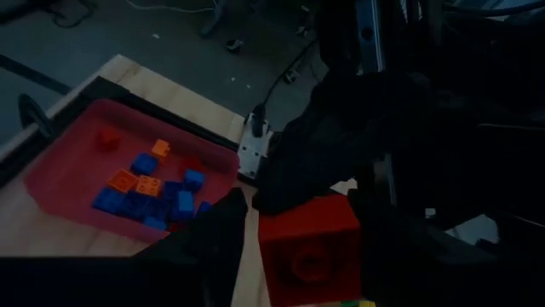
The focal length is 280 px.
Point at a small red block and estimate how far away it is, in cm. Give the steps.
Location: (108, 137)
Edge pixels: (96, 138), (120, 138)
Size in the image = 120 − 96 = 24 px
Actual size ≈ 4.0 cm
Distance = focal length × actual size / size in the image = 280 × 4.0 / 24 = 46.7 cm
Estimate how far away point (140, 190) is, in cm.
42.2
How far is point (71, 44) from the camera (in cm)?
164.6
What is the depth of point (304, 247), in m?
0.090
